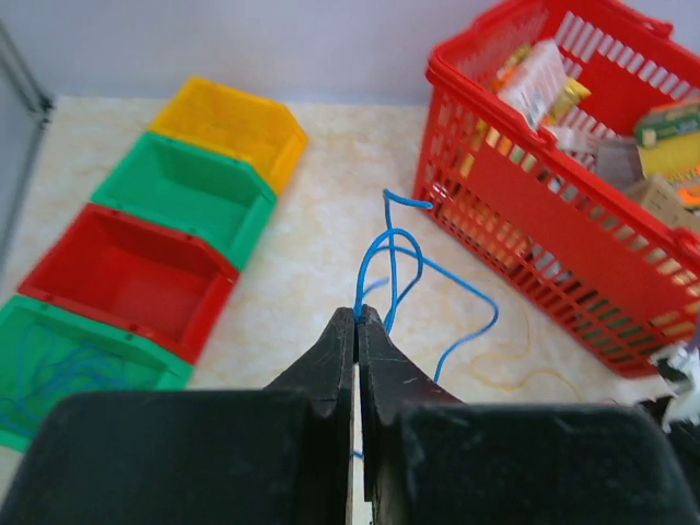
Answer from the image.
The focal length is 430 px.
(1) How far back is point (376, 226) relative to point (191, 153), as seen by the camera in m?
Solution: 0.080 m.
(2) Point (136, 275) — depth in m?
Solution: 0.519 m.
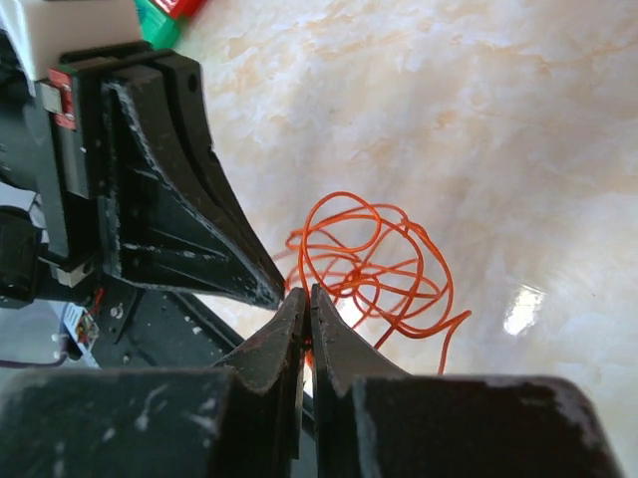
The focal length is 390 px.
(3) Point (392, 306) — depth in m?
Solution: 0.249 m.
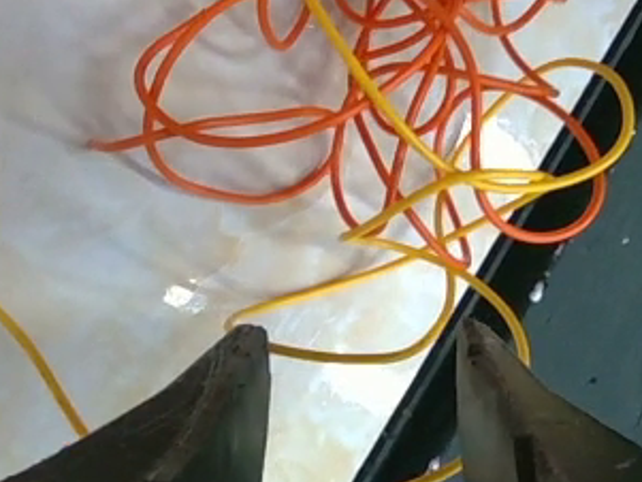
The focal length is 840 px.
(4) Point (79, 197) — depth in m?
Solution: 0.161 m.
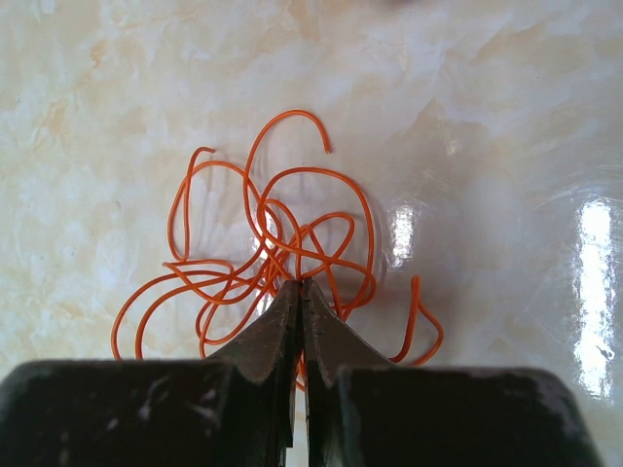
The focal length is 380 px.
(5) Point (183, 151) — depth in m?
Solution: 0.182 m.
